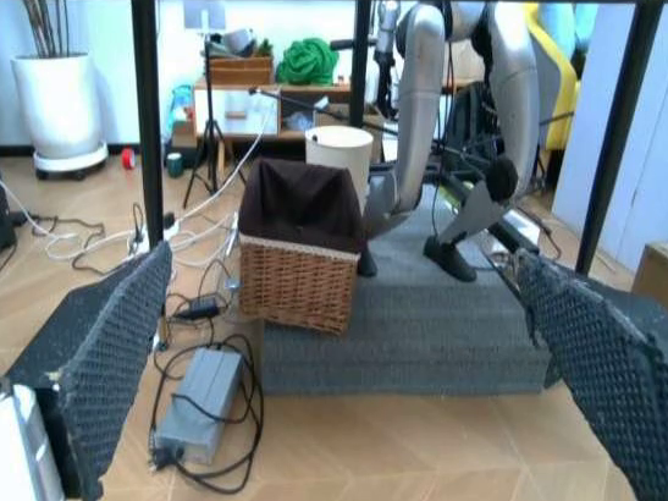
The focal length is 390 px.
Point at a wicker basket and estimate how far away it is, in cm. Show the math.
Position in the image: (296, 284)
Edges: (242, 275), (351, 294)
Apparent span = sqrt((351 - 242)^2 + (294 - 275)^2) = 111 px
Actual span: about 27.6 cm
Distance from the camera = focal length * actual span / apparent span = 390 * 27.6 / 111 = 97.0 cm
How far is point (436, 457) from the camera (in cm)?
89.3
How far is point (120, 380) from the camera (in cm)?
8.8
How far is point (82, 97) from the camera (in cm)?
211.4
